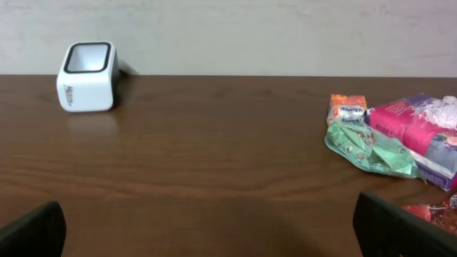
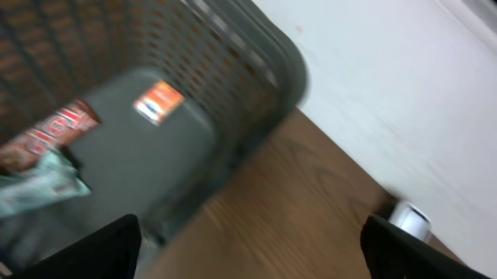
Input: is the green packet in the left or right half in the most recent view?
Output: left
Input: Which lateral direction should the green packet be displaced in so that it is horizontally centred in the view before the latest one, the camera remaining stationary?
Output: left
